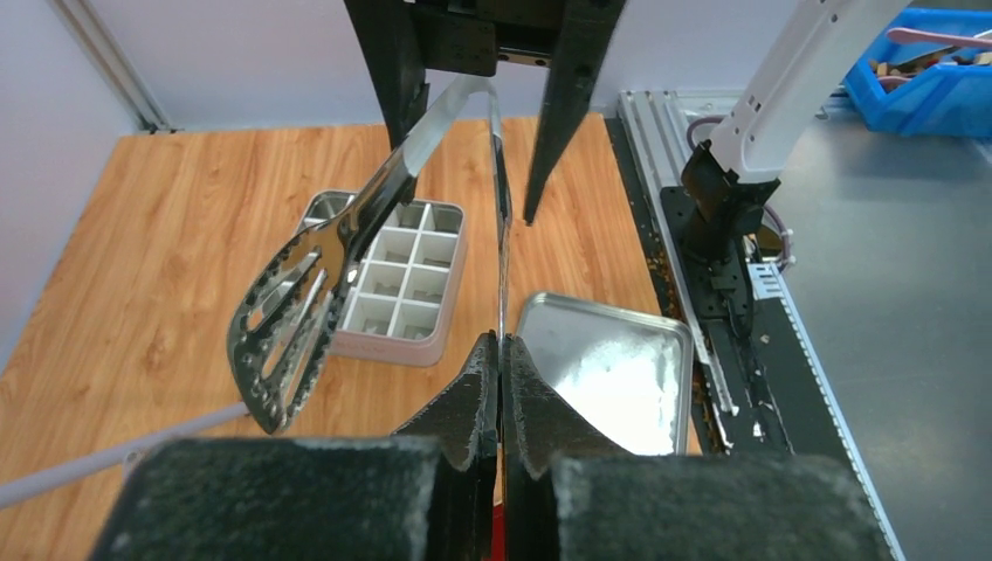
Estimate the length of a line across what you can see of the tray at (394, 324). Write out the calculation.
True size ≈ 19.0 cm
Edges: (384, 360), (423, 200)
Size in the image = √((423 − 384)² + (360 − 200)²) = 165 px
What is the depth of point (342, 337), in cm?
49.8
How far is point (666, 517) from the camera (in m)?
0.031
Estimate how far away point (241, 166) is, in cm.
69.2
